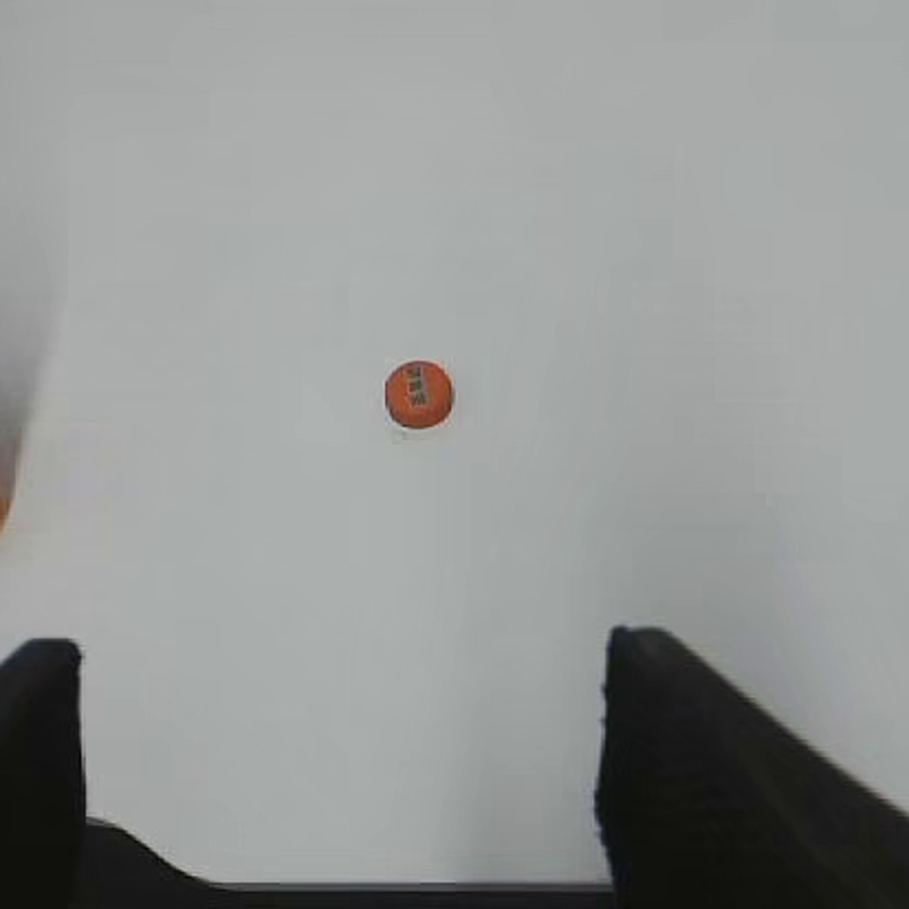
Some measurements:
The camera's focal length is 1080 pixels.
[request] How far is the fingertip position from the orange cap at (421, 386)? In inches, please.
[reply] 13.6 inches.
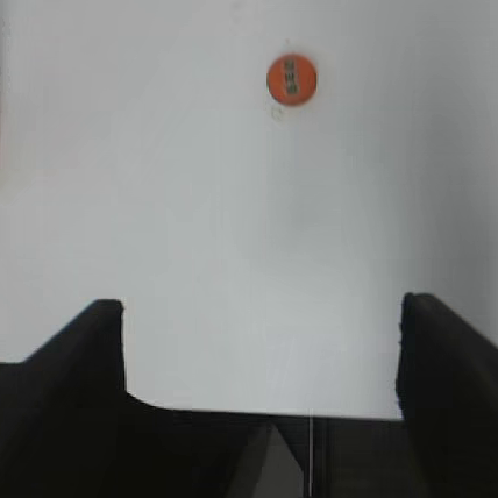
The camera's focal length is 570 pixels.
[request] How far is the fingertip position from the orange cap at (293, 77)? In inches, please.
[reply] 8.3 inches.
